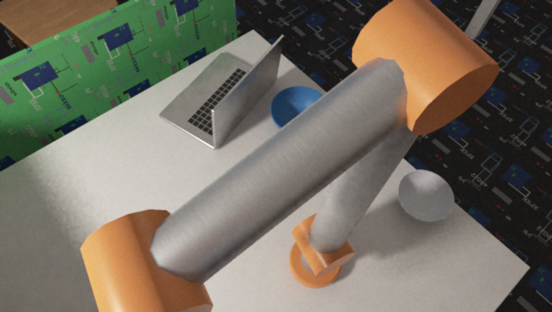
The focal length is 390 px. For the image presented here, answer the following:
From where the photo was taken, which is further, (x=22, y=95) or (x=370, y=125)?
(x=22, y=95)

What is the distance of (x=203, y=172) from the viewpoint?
1122 millimetres

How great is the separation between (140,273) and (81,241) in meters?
0.761

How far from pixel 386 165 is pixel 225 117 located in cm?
63.6

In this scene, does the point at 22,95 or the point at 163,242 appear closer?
the point at 163,242

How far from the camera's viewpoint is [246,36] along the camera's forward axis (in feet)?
4.610

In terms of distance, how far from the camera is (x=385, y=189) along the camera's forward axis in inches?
43.85

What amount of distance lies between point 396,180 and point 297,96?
38.9 centimetres

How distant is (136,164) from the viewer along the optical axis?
3.698 ft

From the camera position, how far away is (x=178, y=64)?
145.9 centimetres

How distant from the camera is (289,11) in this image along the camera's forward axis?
8.386 ft

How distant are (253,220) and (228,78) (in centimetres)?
97.5

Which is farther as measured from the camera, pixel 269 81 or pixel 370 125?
pixel 269 81

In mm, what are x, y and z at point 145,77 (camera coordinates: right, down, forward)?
(-462, -280, 1393)

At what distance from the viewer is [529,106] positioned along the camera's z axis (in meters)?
2.217

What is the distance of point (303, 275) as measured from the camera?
3.115 feet

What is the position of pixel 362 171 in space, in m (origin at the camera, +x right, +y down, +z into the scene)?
(0.117, 0.021, 0.534)
